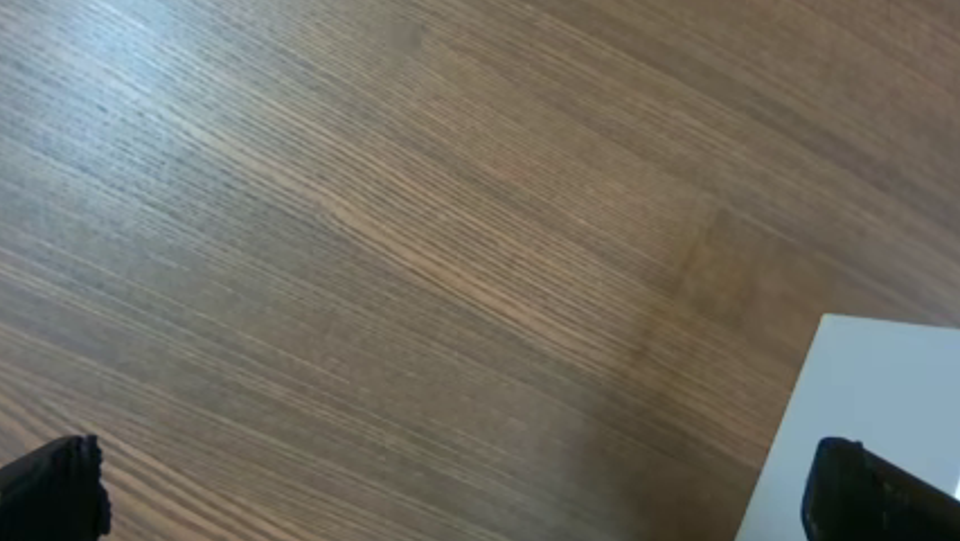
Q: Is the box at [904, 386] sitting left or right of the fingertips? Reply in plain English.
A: For alignment with the box at [904, 386], the direction of travel is right.
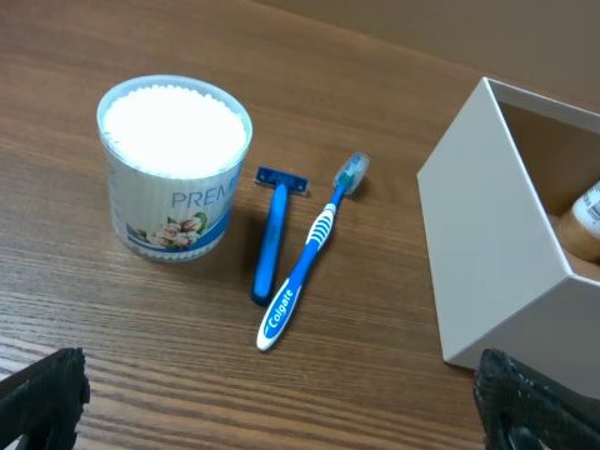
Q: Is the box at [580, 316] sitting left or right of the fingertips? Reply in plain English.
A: For alignment with the box at [580, 316], the direction of travel is right.
